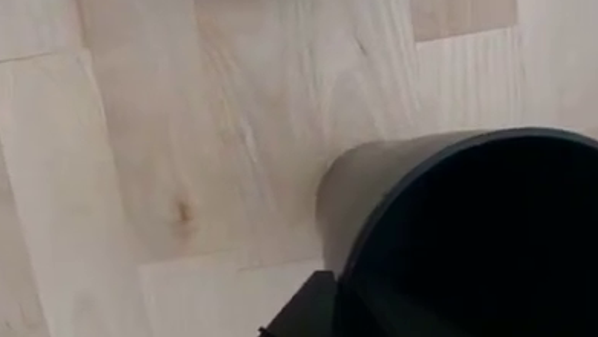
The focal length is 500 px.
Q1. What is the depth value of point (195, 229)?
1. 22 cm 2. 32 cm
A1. 1

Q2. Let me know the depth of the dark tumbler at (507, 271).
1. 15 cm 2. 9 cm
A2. 1

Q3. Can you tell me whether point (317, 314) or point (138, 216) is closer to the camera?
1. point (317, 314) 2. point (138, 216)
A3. 1

